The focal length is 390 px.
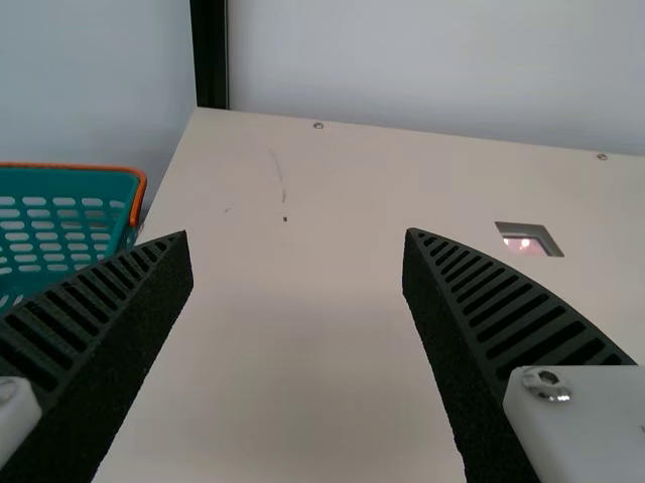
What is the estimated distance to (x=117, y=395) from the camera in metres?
0.090

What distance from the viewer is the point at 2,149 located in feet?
1.955

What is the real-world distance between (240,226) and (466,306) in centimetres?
30.2

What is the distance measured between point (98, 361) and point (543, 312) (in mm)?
97

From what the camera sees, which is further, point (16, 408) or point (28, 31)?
point (28, 31)

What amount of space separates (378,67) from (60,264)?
20.64 inches

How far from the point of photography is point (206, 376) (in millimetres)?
261

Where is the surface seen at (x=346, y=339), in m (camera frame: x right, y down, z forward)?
(0.018, 0.080, 0.299)

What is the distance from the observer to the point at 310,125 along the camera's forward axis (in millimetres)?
539

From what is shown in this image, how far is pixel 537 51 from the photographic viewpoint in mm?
555

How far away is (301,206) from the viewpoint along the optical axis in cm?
40.8

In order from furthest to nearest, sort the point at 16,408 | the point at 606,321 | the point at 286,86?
the point at 286,86
the point at 606,321
the point at 16,408

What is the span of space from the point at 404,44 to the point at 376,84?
0.064 meters

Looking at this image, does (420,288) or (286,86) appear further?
(286,86)

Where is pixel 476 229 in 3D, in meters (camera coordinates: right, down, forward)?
(0.166, -0.006, 0.423)

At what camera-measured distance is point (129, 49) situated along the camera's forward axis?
1.687 feet

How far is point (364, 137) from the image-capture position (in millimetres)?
538

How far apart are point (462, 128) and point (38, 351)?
0.648 m

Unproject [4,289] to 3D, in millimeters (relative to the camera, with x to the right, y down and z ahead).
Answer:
(-429, 73, 525)

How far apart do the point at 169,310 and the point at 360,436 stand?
17.9 cm

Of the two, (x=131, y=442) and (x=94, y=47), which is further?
(x=94, y=47)

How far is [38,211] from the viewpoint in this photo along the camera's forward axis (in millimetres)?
494

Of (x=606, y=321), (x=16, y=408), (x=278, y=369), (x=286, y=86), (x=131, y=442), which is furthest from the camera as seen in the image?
(x=286, y=86)
